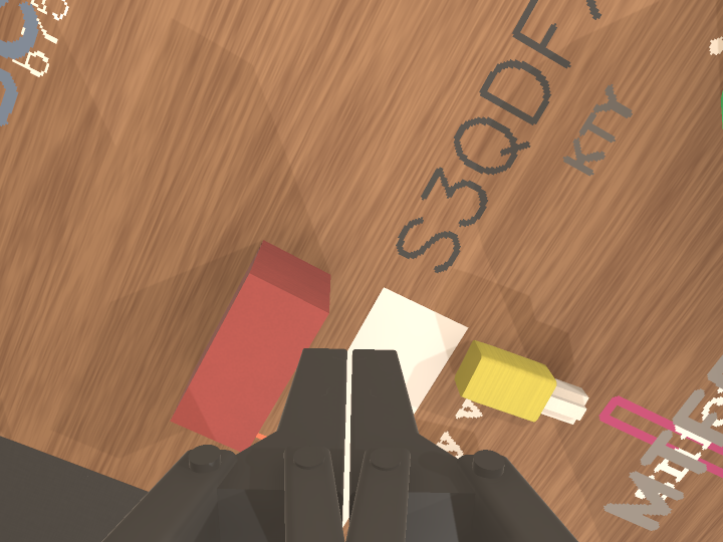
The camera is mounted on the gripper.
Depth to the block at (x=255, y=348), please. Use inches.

About 6.8 inches

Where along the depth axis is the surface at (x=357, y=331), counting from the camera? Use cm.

About 20.8 centimetres

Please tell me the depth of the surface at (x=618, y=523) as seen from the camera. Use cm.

About 24.0 centimetres

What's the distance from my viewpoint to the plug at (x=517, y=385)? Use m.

About 0.202 metres

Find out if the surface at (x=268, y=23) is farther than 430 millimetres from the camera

No

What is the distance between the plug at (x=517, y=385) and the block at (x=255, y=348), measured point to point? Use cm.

About 8.9 centimetres

